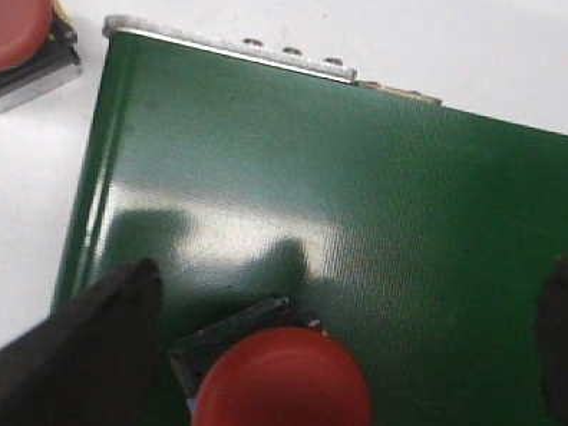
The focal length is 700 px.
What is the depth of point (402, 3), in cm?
31.6
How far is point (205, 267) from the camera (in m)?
0.217
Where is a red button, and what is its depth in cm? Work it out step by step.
Position in the image: (278, 416)
Endpoints: (191, 420), (372, 420)
Span in the image = 372 − 191 = 181 px
Actual span ≈ 4.0 cm
Distance = focal length × actual span / span in the image = 700 × 4.0 / 181 = 15.5 cm
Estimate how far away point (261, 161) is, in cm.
22.5
